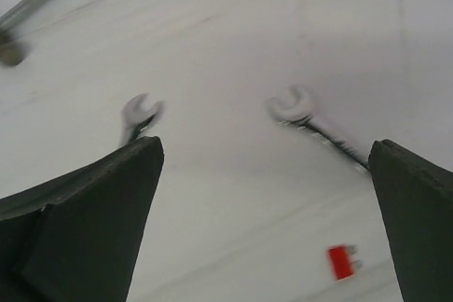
Given the red fuse seen at 339,253 and the silver wrench seen at 138,118, the closer one to the gripper is the red fuse.
